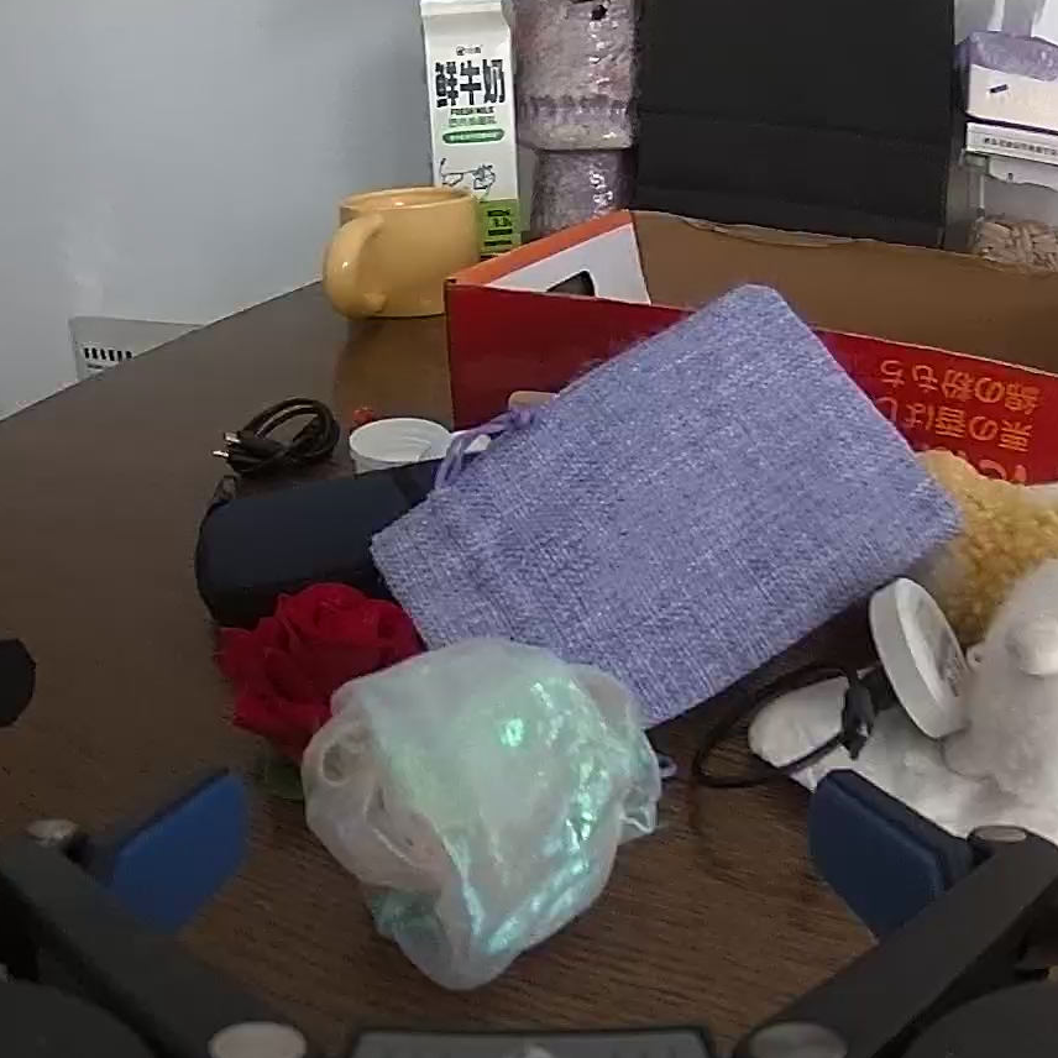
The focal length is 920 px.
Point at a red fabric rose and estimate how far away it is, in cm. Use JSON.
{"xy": [319, 650], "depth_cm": 21.8}
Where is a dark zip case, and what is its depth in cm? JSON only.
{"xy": [296, 540], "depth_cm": 27.3}
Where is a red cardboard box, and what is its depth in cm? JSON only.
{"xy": [1019, 397], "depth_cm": 28.6}
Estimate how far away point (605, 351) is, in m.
0.349
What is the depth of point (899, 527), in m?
0.230
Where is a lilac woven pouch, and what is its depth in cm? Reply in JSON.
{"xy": [659, 507], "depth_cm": 23.9}
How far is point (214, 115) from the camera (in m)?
1.007
